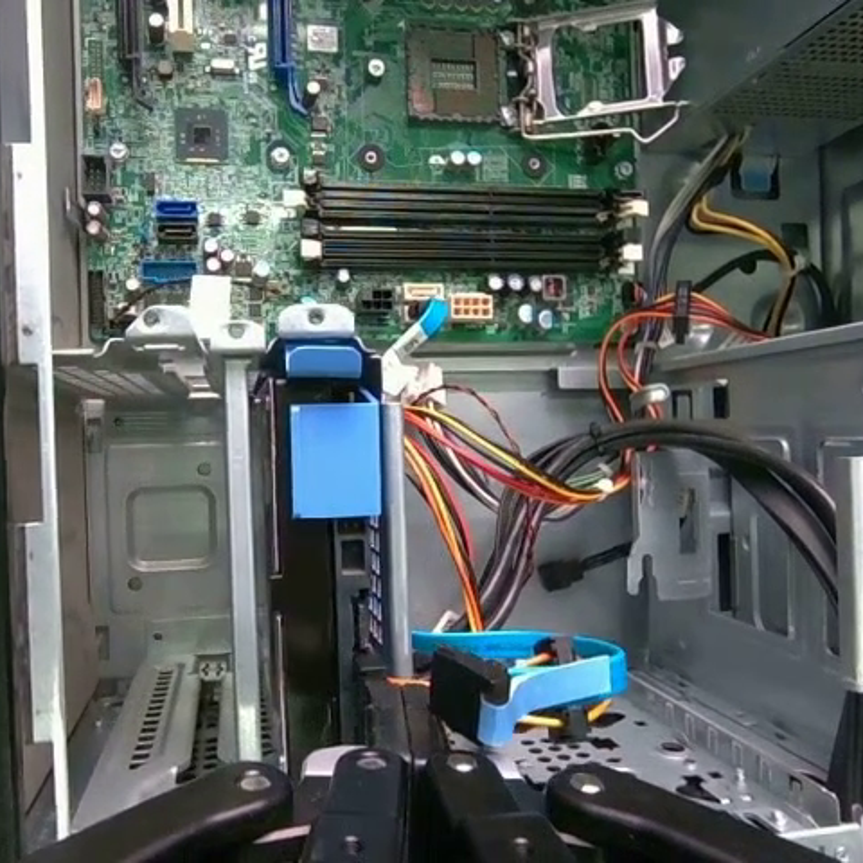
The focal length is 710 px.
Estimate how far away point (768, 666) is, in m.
0.26
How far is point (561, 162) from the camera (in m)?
0.33
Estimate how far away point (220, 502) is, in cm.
31.4
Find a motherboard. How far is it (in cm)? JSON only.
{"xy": [284, 151], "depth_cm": 30.3}
